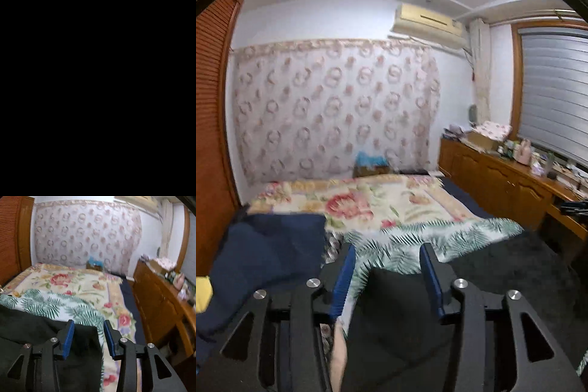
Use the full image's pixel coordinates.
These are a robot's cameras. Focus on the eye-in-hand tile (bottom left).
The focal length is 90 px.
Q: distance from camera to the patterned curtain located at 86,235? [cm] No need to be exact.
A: 158 centimetres.
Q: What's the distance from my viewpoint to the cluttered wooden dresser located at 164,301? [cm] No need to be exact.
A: 98 centimetres.
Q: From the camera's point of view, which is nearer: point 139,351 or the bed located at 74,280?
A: Point 139,351.
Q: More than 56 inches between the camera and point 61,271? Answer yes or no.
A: No.
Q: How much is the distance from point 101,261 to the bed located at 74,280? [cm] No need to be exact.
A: 106 centimetres.
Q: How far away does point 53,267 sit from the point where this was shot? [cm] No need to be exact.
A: 109 centimetres.
